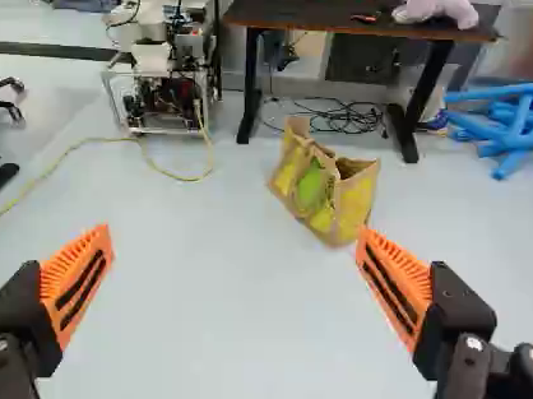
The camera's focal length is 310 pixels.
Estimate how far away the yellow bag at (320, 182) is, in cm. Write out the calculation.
Actual size ~ 42.9 cm
Endpoints: (280, 158), (369, 211)
Size in pixels = sqrt((369 - 280)**2 + (211 - 158)**2) = 104 px
Distance from the camera = focal length * actual size / size in pixels = 310 * 42.9 / 104 = 127.9 cm
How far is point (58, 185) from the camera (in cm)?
145.0
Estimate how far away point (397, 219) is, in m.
1.283
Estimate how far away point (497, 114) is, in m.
1.744
